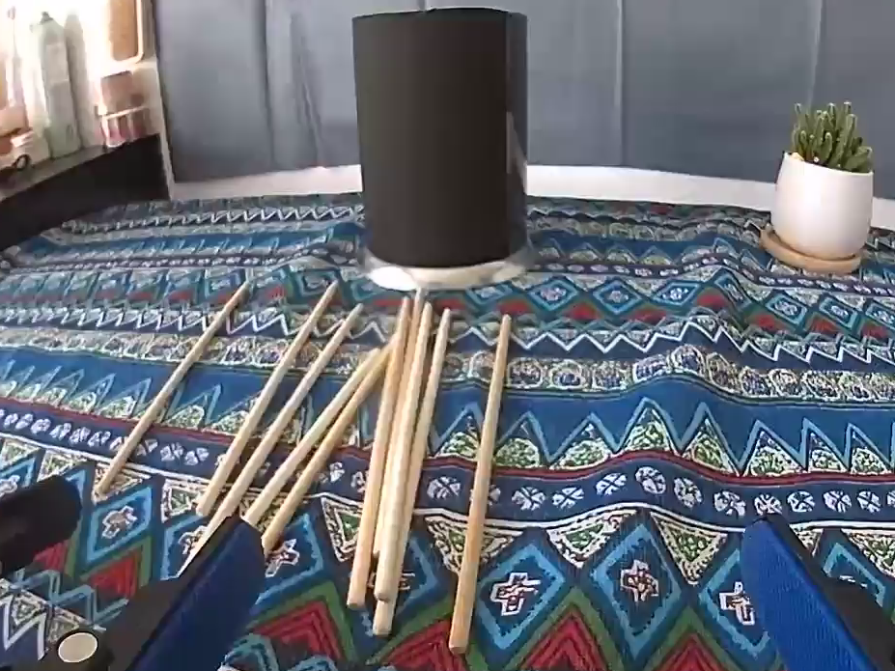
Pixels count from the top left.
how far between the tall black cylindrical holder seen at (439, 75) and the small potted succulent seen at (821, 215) ~10.9 inches.
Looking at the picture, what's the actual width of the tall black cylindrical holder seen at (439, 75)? ~4.0 inches.
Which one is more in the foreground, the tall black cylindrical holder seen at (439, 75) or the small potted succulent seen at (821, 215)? The tall black cylindrical holder.
